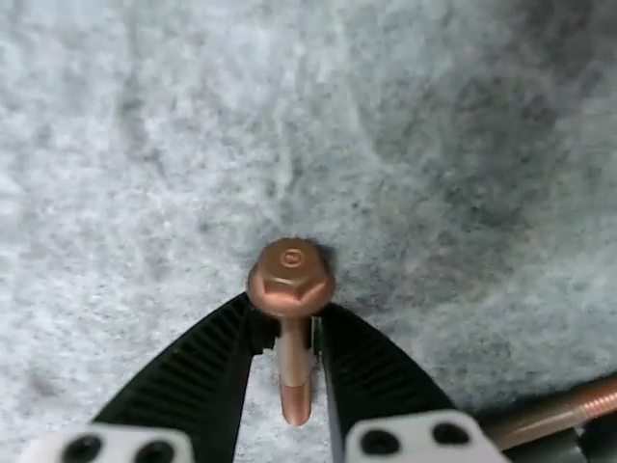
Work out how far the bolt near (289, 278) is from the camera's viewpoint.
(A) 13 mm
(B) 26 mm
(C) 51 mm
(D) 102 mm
D
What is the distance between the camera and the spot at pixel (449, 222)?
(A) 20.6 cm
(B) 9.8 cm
B
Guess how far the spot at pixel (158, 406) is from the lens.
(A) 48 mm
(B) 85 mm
B
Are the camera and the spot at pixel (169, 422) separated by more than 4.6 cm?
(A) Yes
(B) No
A
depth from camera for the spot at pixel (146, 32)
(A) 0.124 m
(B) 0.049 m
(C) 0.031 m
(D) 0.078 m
D
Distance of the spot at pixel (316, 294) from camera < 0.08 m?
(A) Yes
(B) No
B
